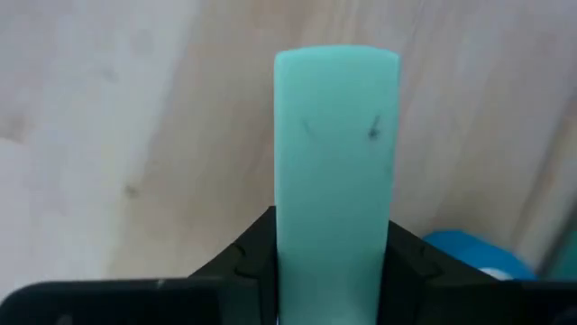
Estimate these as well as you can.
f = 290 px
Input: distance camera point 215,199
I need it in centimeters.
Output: The depth is 13.0 centimeters.
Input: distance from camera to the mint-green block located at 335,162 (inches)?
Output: Roughly 2.6 inches from the viewpoint.
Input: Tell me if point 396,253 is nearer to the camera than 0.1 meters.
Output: Yes.
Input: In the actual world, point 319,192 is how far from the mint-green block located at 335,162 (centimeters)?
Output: approx 0.8 centimeters
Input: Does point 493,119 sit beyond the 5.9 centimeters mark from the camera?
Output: Yes.
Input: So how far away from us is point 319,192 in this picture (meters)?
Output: 0.068 meters, roughly.
